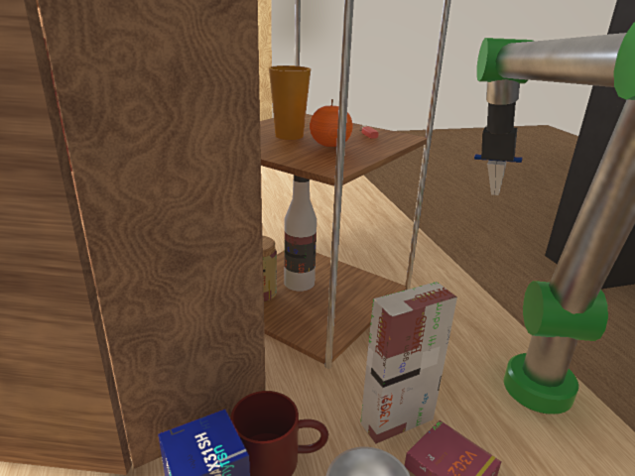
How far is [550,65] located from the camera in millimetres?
638

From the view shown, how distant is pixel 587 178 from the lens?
2558 millimetres

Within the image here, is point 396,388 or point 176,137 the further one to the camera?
point 396,388

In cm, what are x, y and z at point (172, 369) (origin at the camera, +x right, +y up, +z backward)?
(-16.6, -15.0, -55.0)

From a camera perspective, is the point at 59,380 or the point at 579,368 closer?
the point at 59,380

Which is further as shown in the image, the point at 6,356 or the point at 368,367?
the point at 368,367

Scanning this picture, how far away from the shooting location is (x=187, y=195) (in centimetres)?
47.6

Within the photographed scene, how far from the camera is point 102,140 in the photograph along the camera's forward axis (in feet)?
1.353

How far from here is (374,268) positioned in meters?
1.025

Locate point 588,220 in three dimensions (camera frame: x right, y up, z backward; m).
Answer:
(0.308, 0.020, -0.547)

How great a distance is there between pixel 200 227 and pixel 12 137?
18.1 cm

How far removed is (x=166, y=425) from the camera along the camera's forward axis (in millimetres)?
579

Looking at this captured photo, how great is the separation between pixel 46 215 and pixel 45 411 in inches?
9.72

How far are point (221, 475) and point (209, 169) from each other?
0.297 m

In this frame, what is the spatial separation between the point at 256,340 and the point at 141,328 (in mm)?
150

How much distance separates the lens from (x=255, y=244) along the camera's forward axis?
545mm

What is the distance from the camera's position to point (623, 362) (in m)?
2.079
